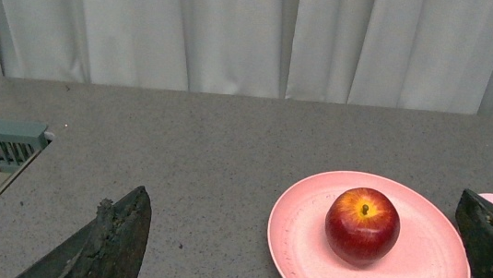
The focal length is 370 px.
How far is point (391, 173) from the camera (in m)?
0.569
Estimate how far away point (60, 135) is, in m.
0.607
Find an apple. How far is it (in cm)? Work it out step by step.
Position in the image: (362, 222)
Endpoints: (335, 252), (388, 199)
Size in pixels = sqrt((388 - 335)^2 + (252 - 199)^2) = 75 px
Physical size ≈ 8.2 cm
Depth = focal length * physical size / size in pixels = 370 * 8.2 / 75 = 40.5 cm
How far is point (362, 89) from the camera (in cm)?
72.9
